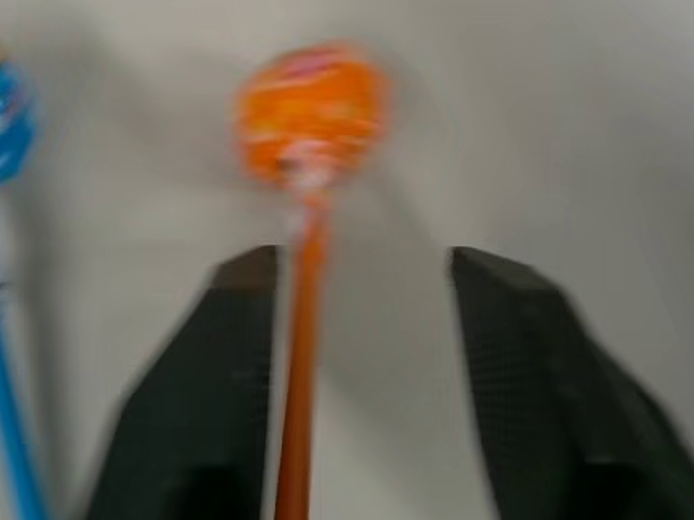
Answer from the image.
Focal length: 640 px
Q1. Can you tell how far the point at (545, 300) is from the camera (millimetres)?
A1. 77 mm

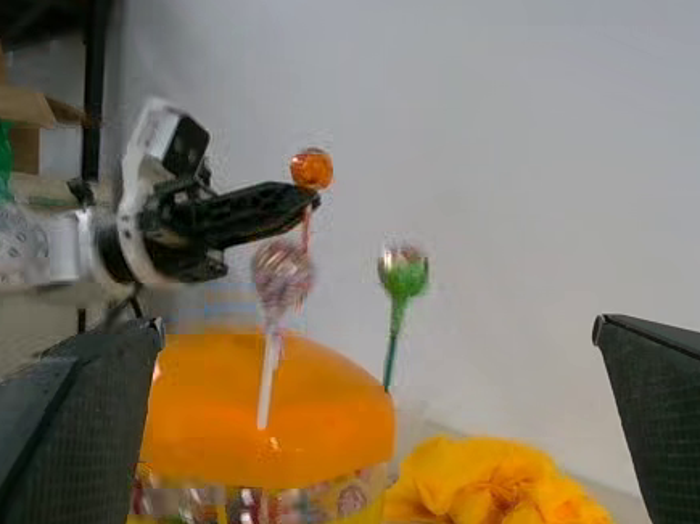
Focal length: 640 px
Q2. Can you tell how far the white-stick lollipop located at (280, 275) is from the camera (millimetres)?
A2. 245 mm

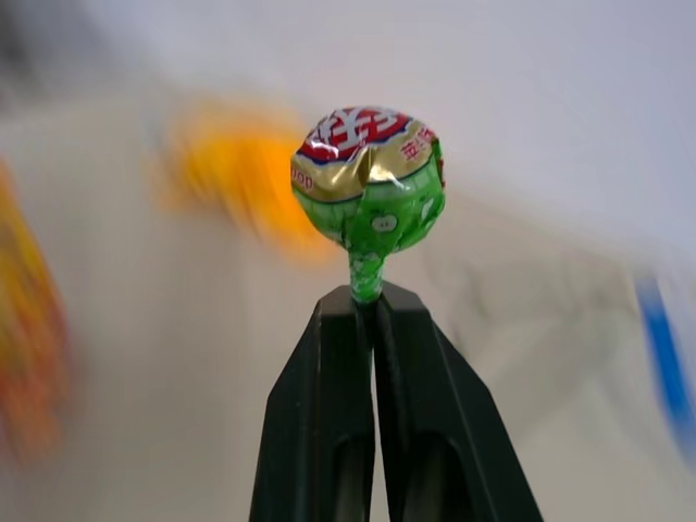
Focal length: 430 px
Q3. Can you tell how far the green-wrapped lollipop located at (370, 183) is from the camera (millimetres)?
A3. 74 mm

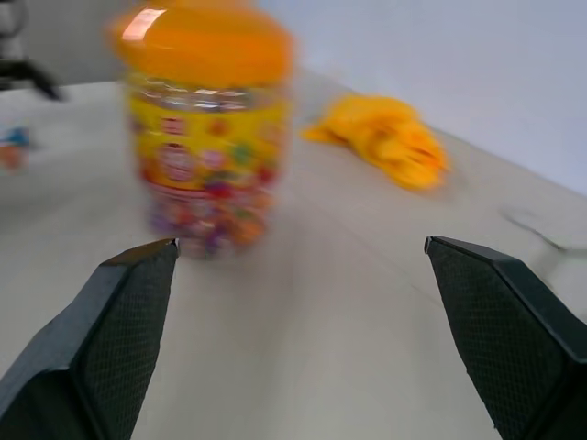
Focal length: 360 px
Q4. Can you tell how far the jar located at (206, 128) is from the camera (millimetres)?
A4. 274 mm

